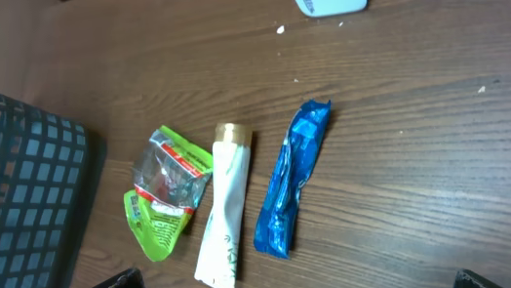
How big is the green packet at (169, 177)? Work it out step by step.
True size ≈ 15.6 cm
Endpoints: (135, 237), (190, 142)
Size in pixels = √((190 - 135)² + (237 - 142)²) = 110 px
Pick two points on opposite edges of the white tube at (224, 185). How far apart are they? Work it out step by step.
True size ≈ 20.9 cm
Endpoints: (213, 287), (232, 124)
Size in pixels = √((232 - 213)² + (287 - 124)²) = 164 px
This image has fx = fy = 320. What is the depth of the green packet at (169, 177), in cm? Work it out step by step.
Depth = focal length · true size / size in pixels = 320 · 15.6 / 110 = 45.4 cm
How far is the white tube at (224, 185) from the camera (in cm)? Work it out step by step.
Depth = focal length · true size / size in pixels = 320 · 20.9 / 164 = 40.8 cm
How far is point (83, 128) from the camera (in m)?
0.584
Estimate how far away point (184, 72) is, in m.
0.525
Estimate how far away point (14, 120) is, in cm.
47.4
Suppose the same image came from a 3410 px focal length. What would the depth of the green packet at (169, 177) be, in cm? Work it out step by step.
Depth = focal length · true size / size in pixels = 3410 · 15.6 / 110 = 483.6 cm
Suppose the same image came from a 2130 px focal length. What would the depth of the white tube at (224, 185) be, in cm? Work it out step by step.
Depth = focal length · true size / size in pixels = 2130 · 20.9 / 164 = 271.4 cm
